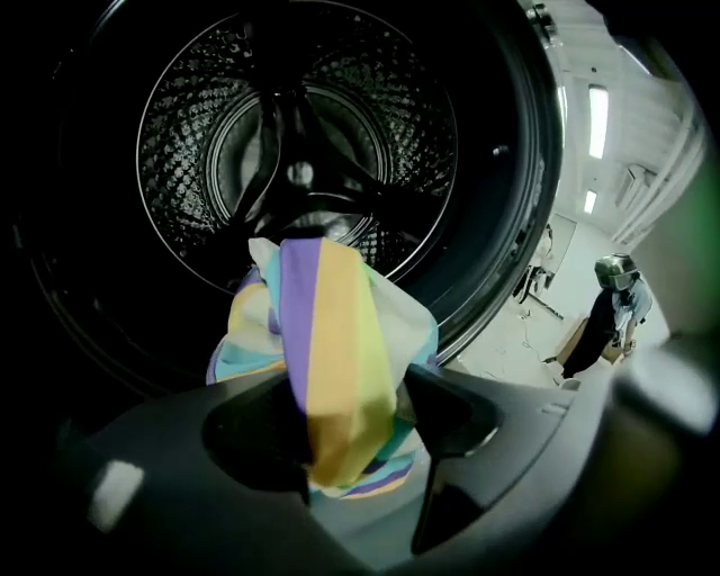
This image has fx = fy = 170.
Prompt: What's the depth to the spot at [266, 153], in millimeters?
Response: 342

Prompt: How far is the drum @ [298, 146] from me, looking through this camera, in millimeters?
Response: 368

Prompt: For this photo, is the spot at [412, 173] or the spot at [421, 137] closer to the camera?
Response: spot at [421, 137]

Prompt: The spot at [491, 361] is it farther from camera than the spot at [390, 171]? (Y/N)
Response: Y

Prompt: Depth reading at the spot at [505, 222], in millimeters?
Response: 123

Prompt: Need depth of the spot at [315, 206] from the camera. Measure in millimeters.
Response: 474

